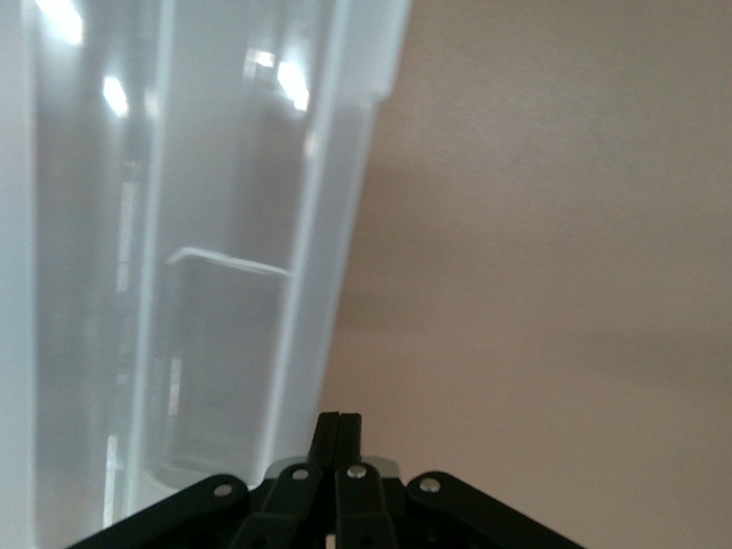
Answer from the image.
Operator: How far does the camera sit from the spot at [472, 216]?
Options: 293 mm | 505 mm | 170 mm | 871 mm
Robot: 293 mm
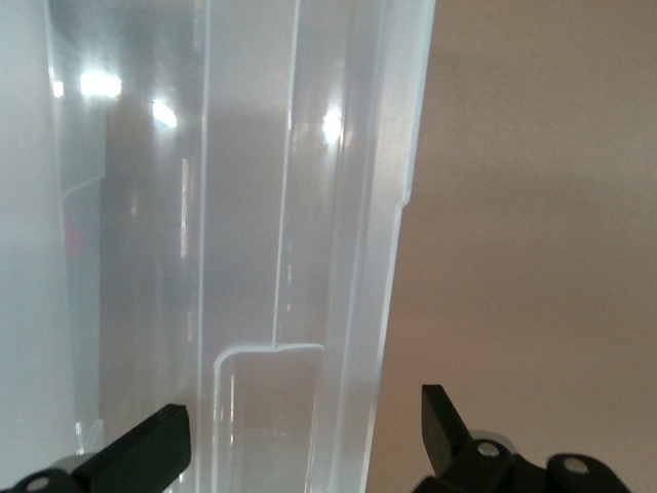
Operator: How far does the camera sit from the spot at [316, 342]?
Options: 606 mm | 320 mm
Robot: 320 mm
